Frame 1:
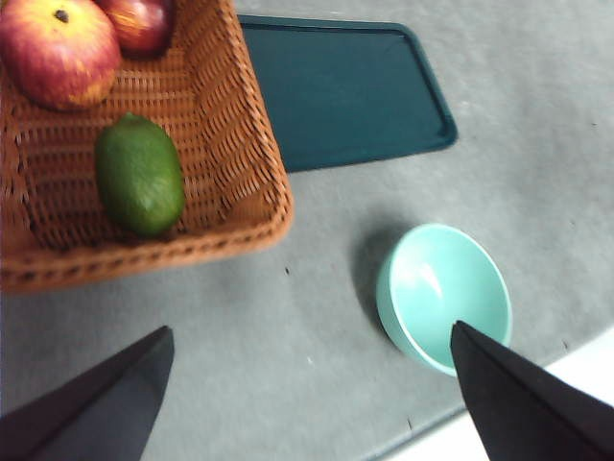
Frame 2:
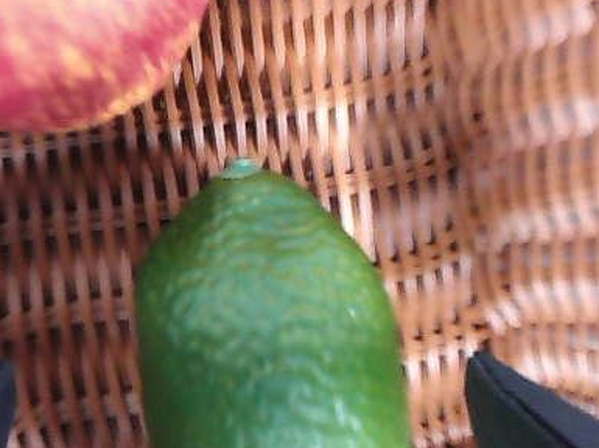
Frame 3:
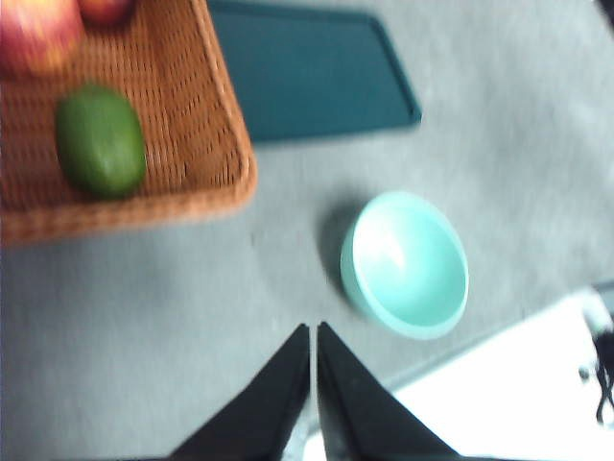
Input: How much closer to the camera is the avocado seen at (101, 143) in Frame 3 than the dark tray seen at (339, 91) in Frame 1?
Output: 18.3 cm
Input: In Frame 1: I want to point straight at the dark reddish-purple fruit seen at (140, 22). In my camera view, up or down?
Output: Up
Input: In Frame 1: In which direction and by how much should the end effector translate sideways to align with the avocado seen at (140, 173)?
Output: 10.7 cm to the left
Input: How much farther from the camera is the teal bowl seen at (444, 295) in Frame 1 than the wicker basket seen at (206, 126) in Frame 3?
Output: 8.6 cm
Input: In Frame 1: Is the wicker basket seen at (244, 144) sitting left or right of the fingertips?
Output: Left
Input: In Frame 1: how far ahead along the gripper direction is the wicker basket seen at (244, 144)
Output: 22.4 cm
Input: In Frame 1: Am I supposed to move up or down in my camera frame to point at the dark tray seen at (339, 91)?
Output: Up
